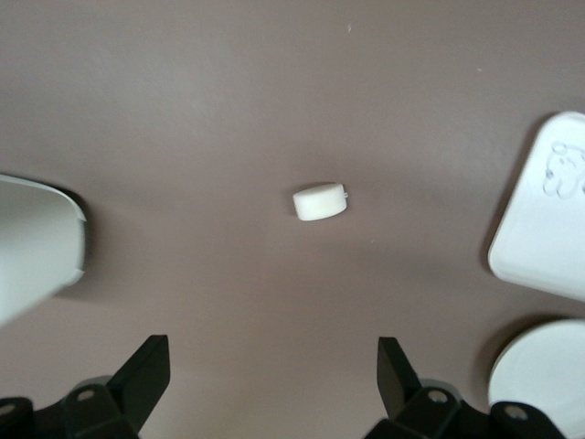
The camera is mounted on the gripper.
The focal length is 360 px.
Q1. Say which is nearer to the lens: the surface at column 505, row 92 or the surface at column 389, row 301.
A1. From the camera's viewpoint, the closer of the surface at column 505, row 92 and the surface at column 389, row 301 is the surface at column 505, row 92.

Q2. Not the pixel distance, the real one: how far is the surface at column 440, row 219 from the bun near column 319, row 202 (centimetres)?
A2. The direct distance between the surface at column 440, row 219 and the bun near column 319, row 202 works out to 16.8 centimeters.

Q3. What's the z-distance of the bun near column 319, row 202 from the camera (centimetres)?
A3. The depth of the bun near column 319, row 202 is 43.3 centimeters.

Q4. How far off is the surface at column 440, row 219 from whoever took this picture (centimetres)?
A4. The camera is separated from the surface at column 440, row 219 by 46.8 centimeters.

